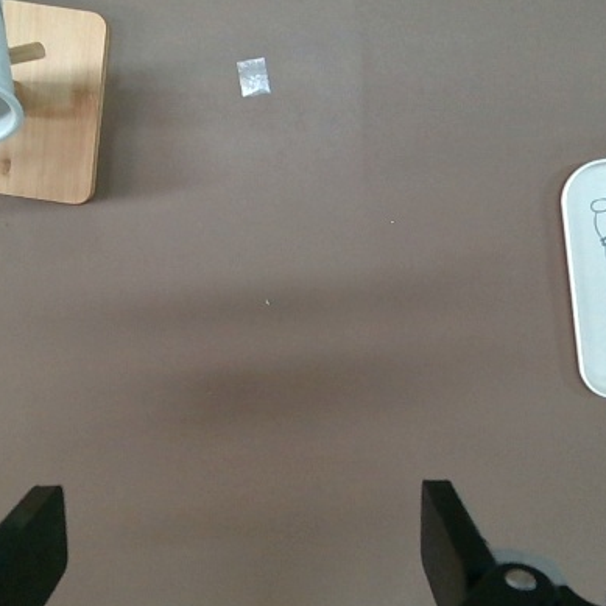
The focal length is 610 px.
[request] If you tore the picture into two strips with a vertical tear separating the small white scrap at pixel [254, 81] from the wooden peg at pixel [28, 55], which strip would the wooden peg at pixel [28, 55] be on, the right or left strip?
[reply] left
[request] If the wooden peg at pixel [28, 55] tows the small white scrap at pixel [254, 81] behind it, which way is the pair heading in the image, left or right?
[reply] left
